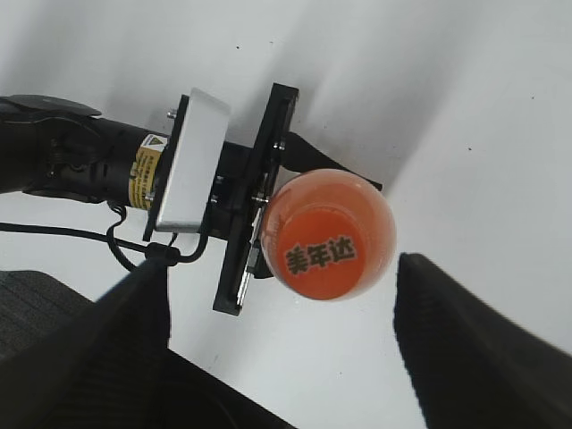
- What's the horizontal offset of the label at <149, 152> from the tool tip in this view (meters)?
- 0.083 m left, more or less.
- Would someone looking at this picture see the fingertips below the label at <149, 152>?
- Yes.
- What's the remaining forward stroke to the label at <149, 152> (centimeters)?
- The label at <149, 152>: 17.3 cm.
